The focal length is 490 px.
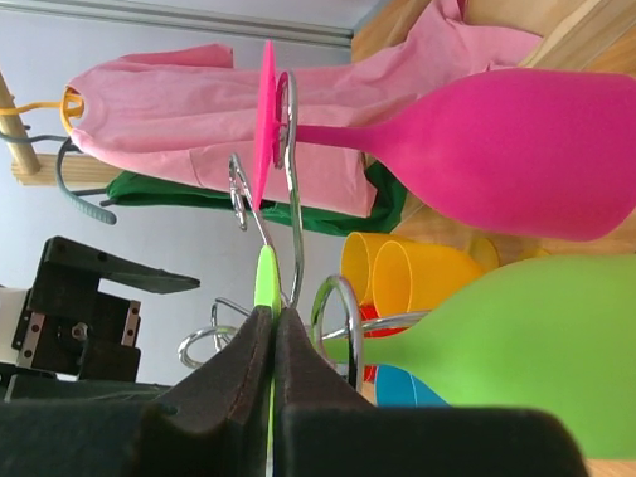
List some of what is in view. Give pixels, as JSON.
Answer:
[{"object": "green wine glass", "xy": [528, 359]}, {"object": "wine glass rack", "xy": [291, 169]}]

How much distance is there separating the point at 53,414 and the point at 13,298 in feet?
1.333

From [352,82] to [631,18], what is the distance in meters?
0.412

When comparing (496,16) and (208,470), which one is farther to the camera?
(496,16)

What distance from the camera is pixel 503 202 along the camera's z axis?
221mm

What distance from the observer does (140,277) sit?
39.9 cm

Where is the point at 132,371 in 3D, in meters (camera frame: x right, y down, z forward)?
(-0.161, 0.116, 0.414)

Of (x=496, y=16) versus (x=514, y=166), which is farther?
(x=496, y=16)

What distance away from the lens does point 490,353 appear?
0.562ft

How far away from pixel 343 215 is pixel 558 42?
28.5 centimetres

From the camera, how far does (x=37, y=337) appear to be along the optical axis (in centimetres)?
37.2

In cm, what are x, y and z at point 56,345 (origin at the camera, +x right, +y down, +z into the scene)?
(-21.2, 8.7, 38.3)

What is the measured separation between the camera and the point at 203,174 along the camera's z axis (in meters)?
0.493

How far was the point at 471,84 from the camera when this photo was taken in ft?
0.722

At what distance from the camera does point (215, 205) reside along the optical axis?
1.899ft

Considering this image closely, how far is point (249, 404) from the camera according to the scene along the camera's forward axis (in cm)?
7.6

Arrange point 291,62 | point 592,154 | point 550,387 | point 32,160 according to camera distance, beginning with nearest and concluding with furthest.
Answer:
point 550,387 → point 592,154 → point 32,160 → point 291,62
